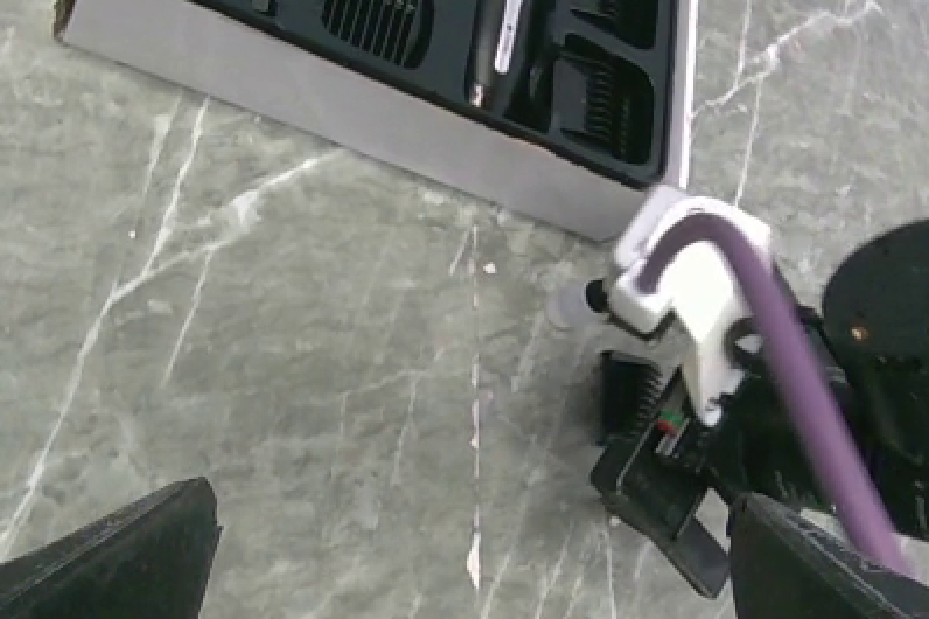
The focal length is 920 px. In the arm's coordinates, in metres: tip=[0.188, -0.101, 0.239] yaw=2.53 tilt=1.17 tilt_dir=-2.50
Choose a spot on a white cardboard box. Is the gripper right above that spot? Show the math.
White cardboard box: pixel (117, 17)
Where the gripper would land: (123, 534)
Gap right in the picture ≈ -0.025 m
Gap up in the picture ≈ 0.183 m
Picture right, in the arm's axes = (cos(yaw), sin(yaw)) = (cos(2.53), sin(2.53)) = (-0.819, 0.574)
Picture up, in the arm's axes = (-sin(yaw), cos(yaw)) = (-0.574, -0.819)
Move = gap right · picture right + gap up · picture up = -0.025 · (-0.819, 0.574) + 0.183 · (-0.574, -0.819) = (-0.085, -0.164) m
Target = tip + move = (0.188, -0.101) + (-0.085, -0.164) = (0.103, -0.265) m
Distance to move = √((-0.085)² + (-0.164)²) = 0.185 m
Lined up (within 0.02 m)? 0.185 ≥ 0.02, so no
